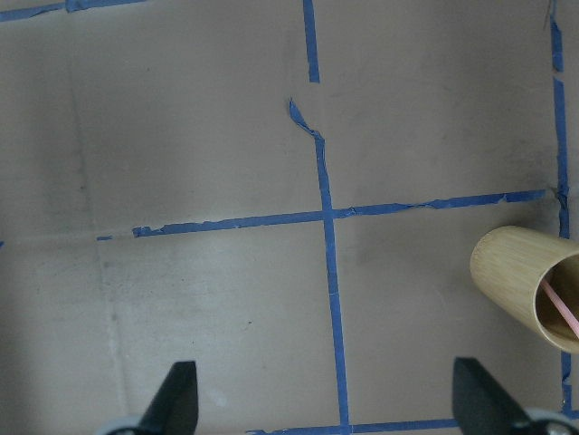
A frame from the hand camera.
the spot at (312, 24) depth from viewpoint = 41.7 cm
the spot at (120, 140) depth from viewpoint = 44.1 cm
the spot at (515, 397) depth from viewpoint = 44.7 cm
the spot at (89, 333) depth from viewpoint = 46.7 cm
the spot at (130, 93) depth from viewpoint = 43.5 cm
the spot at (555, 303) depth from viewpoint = 34.5 cm
